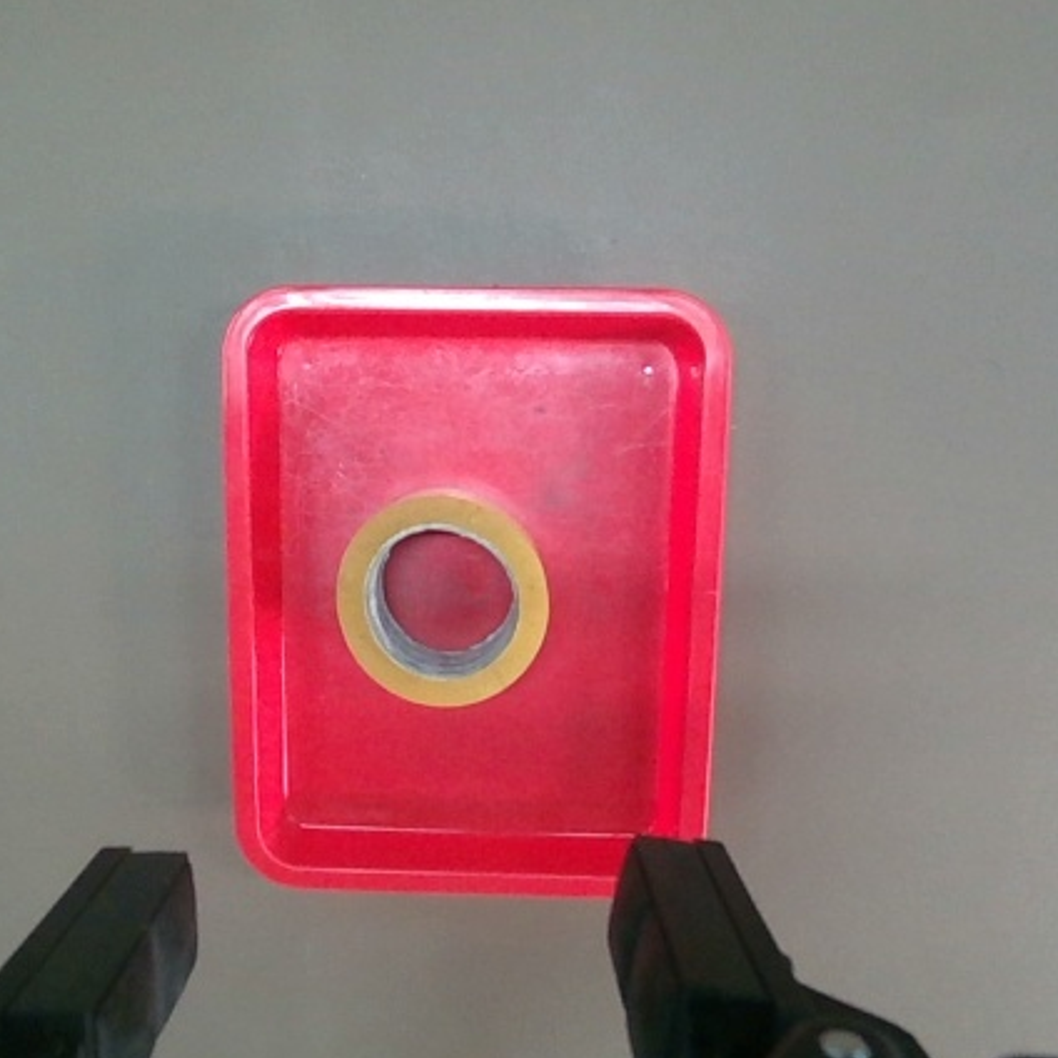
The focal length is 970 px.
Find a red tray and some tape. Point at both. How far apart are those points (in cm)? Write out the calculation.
Red tray: at (475, 477), depth ~ 54.0 cm
Tape: at (430, 677), depth ~ 50.7 cm
Gap in the image plane ~ 11.0 cm
Depth gap = 54.0 - 50.7 = 3.3 cm
Distance = sqrt(gap in the image plane**2 + depth gap**2) = sqrt(11.0**2 + 3.3**2) = 11.5 cm
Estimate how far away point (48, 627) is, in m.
0.57
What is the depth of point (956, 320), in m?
0.52
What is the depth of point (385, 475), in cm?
54.1
